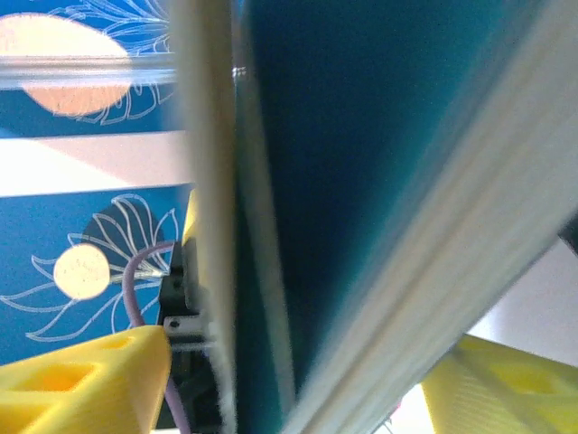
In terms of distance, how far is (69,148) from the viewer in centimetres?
67.3

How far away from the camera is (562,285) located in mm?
282

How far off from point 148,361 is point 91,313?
2.198ft

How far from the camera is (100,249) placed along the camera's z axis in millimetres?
663

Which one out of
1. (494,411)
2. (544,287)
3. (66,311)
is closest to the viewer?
(494,411)

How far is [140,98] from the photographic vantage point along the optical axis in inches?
27.70

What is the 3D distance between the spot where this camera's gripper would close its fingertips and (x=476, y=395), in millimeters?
44

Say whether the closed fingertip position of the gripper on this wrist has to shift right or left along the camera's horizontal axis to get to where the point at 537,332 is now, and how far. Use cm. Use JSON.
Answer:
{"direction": "right", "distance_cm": 22.0}

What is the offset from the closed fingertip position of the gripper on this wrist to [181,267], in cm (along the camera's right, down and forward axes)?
(-6.3, -0.4, 11.4)

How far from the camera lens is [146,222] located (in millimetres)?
682

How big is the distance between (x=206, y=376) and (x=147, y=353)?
208mm

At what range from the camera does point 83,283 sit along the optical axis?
2.138 ft

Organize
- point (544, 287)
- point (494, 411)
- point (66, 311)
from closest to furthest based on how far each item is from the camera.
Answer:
1. point (494, 411)
2. point (544, 287)
3. point (66, 311)

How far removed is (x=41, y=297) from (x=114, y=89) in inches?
16.34

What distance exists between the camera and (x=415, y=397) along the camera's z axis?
21.86 inches

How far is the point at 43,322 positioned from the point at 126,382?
27.88 inches

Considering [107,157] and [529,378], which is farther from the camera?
[107,157]

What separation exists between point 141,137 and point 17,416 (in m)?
0.708

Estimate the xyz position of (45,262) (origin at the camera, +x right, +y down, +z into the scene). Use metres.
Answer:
(-0.444, 0.084, 0.646)

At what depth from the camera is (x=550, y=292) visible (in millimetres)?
294

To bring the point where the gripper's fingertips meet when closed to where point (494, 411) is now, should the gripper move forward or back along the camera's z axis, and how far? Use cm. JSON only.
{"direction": "back", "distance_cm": 3.4}

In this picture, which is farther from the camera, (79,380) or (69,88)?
(69,88)

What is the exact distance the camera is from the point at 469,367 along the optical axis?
7.0 cm

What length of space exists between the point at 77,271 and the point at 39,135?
26.9 centimetres

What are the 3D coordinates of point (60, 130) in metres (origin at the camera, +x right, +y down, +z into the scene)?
(-0.435, -0.165, 0.673)

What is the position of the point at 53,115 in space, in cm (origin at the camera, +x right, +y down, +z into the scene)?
(-44.8, -19.5, 67.4)

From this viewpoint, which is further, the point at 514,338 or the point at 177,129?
the point at 177,129
